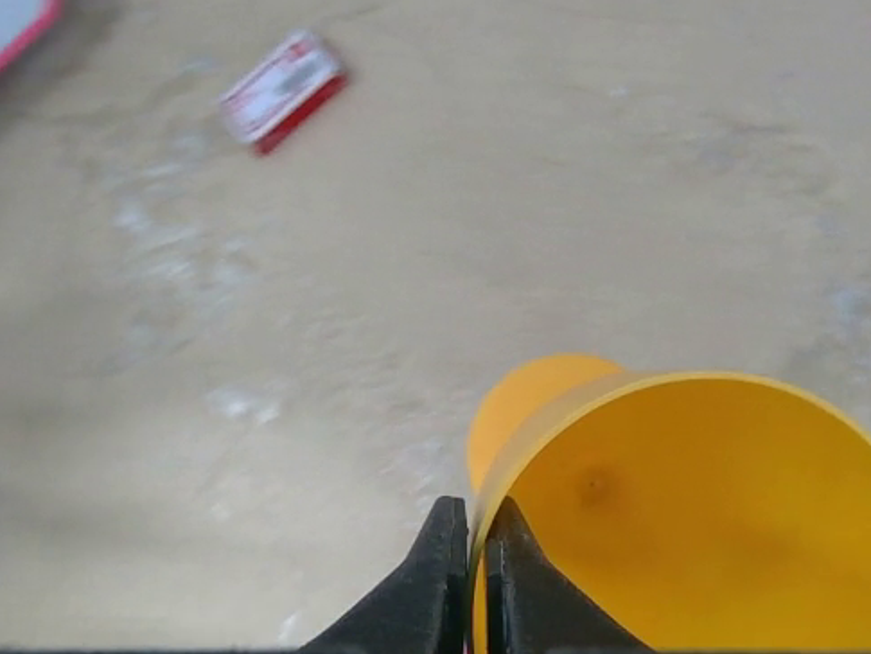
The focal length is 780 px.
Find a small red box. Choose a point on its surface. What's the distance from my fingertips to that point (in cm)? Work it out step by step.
Where the fingertips would meet: pixel (476, 509), depth ≈ 15.0 cm
Small red box: pixel (282, 92), depth ≈ 45.2 cm
Ahead = object depth - fingertip depth = 45.2 - 15.0 = 30.2 cm
Right of the fingertips ≈ -11.6 cm
Down from the fingertips ≈ -21.1 cm
Distance = sqrt(ahead^2 + right^2 + down^2) = sqrt(30.2^2 + (-11.6)^2 + (-21.1)^2) = 38.6 cm
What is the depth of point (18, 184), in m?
0.48
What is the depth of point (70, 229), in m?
0.48
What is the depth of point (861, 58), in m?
0.43
